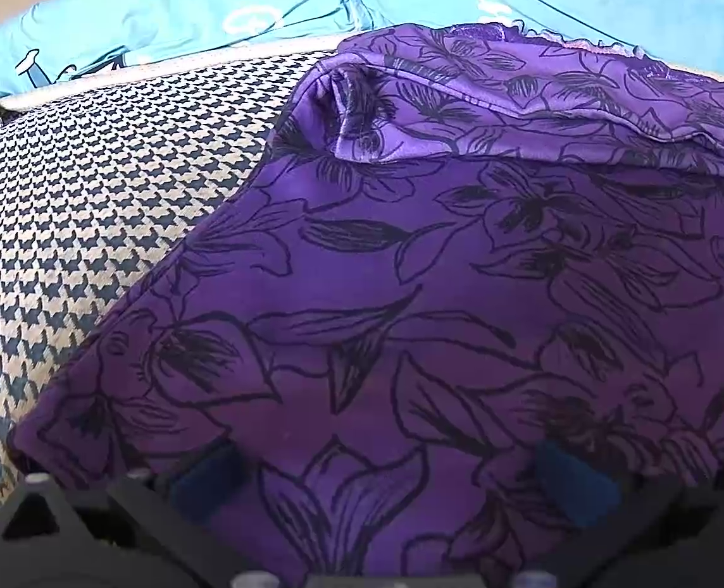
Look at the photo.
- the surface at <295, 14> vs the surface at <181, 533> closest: The surface at <181, 533>.
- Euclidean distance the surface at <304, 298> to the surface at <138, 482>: 115 millimeters.
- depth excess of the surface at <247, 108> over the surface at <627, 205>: 143 millimeters.
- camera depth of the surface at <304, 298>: 191 millimeters.
